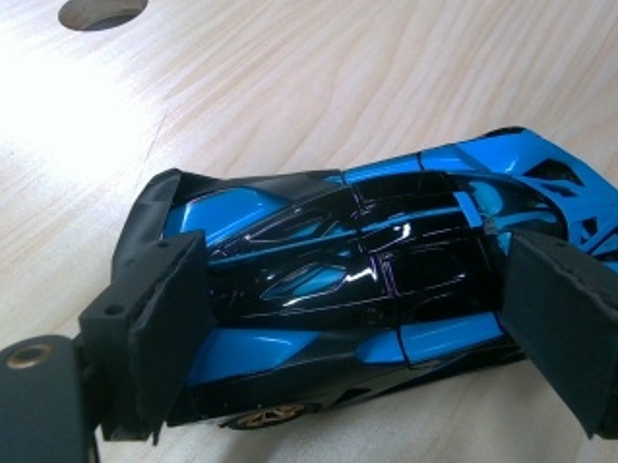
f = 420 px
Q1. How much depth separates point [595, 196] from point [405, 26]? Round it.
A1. 11 centimeters

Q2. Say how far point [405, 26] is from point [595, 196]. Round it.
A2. 15 centimeters

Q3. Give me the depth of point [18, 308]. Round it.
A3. 14 centimeters

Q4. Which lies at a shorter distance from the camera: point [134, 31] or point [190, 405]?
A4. point [190, 405]

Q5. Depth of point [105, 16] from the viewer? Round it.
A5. 25 centimeters

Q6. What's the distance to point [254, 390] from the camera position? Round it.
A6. 8 centimeters

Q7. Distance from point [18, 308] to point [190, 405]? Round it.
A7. 9 centimeters

